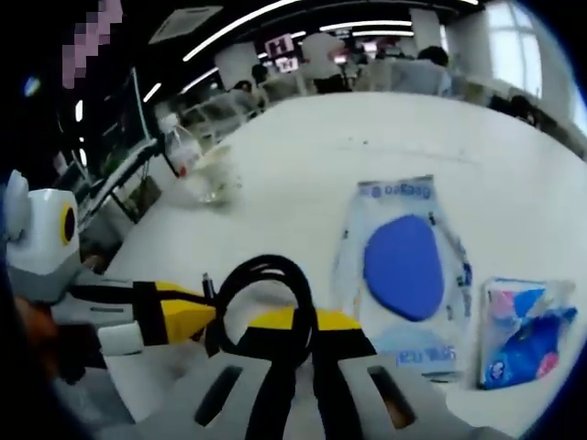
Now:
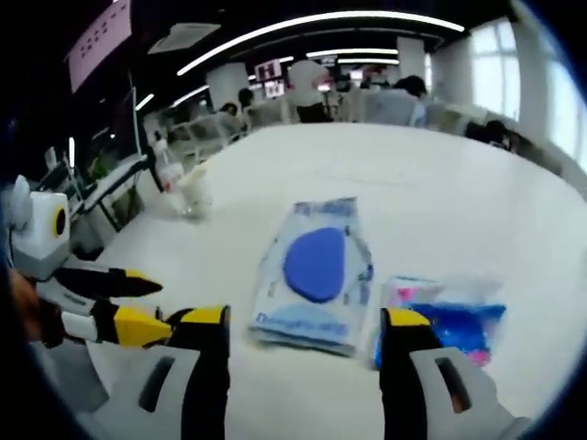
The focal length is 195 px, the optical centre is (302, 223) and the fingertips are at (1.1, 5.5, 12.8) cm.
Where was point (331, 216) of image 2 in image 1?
[408, 200]
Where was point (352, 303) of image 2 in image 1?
[457, 317]
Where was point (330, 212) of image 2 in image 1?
[406, 194]
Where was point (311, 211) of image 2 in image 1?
[383, 193]
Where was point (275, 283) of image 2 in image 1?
[359, 298]
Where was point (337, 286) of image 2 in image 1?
[437, 296]
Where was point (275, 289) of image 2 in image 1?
[360, 306]
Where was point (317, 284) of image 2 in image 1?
[413, 295]
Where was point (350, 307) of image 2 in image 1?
[455, 322]
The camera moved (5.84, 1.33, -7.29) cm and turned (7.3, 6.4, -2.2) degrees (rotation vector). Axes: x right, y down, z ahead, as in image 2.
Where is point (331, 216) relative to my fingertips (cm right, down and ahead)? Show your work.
Same point in image 1: (408, 200)
Lens distortion: too large to triangulate
Estimated depth ~ 28.7 cm
Right of the camera = (x - centre x) * depth / focal length = (331 - 302) * 28.7 / 195 = 4.3 cm
Down from the camera = (y - centre y) * depth / focal length = (216 - 223) * 28.7 / 195 = -1.0 cm
From the fingertips = (right, down, depth) - fingertips = (4.3, -1.0, 28.7) - (1.1, 5.5, 12.8) = (3.2, -6.5, 15.9) cm
Between the fingers? no
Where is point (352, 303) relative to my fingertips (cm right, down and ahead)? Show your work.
Same point in image 1: (457, 317)
Lens distortion: too large to triangulate
Estimated depth ~ 18.2 cm
Right of the camera ~ 5.1 cm
Down from the camera ~ 8.2 cm
From the fingertips = (right, down, depth) - fingertips = (5.1, 8.2, 18.2) - (1.1, 5.5, 12.8) = (4.0, 2.7, 5.4) cm
Between the fingers? no
